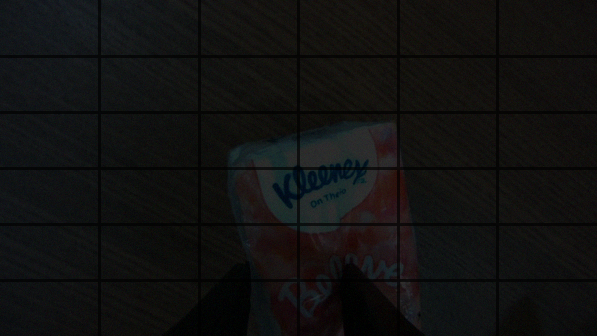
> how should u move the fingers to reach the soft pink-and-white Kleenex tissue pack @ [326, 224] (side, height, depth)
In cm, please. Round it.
right 1 centimetre, up 2 centimetres and back 0 centimetres
